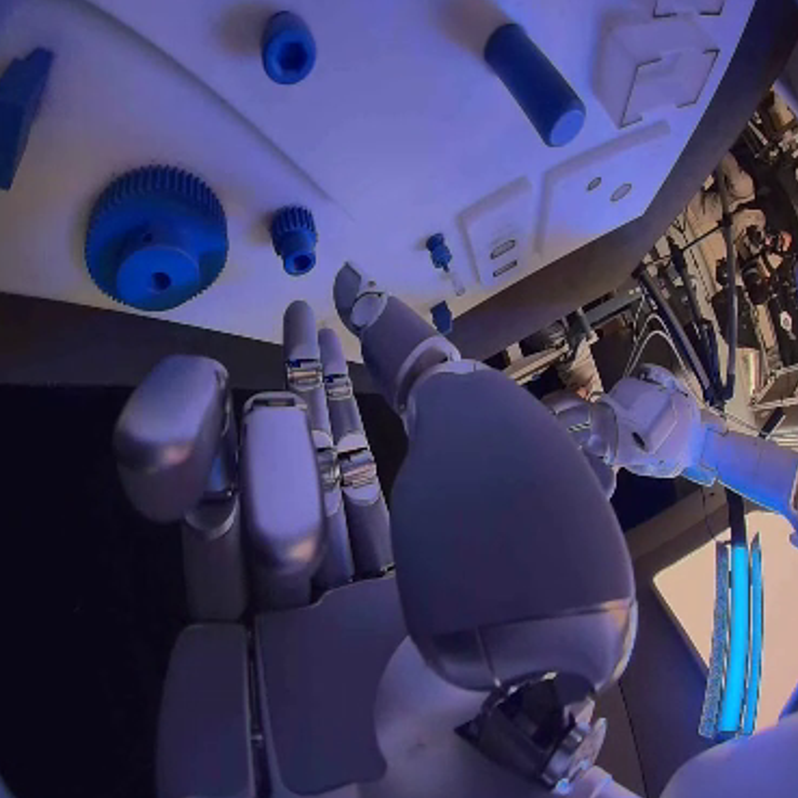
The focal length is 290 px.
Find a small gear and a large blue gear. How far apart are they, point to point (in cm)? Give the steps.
Small gear: pixel (297, 232), depth ≈ 12.1 cm
Large blue gear: pixel (156, 236), depth ≈ 7.9 cm
Offset across the image ≈ 4.5 cm
Depth offset = 12.1 - 7.9 = 4.2 cm
Total distance = √(offset across the image² + depth offset²) = √(4.5² + 4.2²) = 6.2 cm
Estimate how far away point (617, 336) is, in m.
1.253
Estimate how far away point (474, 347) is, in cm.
54.9
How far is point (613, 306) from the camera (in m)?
1.157
